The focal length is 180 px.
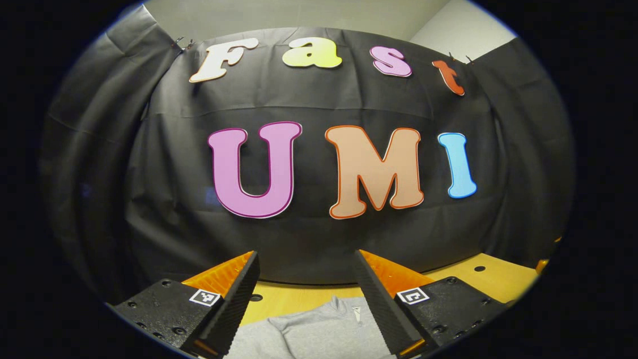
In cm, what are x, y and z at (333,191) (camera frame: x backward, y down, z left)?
(-50.8, 3.9, -4.1)

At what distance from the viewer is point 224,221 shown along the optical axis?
500 millimetres

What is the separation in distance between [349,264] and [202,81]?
93.1 cm

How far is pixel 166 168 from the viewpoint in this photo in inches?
18.56

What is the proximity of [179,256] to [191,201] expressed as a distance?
0.849ft

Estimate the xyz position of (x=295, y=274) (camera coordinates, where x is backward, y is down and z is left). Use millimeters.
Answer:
(-514, 355, 70)

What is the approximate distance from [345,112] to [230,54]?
60.4 cm

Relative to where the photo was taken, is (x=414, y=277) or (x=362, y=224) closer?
(x=414, y=277)

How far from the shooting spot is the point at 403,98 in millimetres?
576

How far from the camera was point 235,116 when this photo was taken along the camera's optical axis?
1.699 ft

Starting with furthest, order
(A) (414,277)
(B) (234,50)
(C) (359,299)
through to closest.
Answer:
1. (B) (234,50)
2. (C) (359,299)
3. (A) (414,277)

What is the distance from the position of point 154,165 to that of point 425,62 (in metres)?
1.319

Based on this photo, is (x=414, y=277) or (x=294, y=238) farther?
(x=294, y=238)

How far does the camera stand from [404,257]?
525mm

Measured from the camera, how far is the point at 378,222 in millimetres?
518

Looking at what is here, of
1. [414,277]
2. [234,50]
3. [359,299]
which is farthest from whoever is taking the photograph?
[234,50]

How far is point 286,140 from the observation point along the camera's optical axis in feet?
1.609

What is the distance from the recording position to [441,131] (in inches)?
22.17

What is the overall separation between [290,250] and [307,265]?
3.09 inches

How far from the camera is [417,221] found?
53.2cm

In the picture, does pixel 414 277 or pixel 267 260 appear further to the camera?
pixel 267 260

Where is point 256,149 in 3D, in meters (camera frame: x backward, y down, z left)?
(-0.517, -0.102, 0.189)

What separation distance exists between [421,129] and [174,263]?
107.4cm
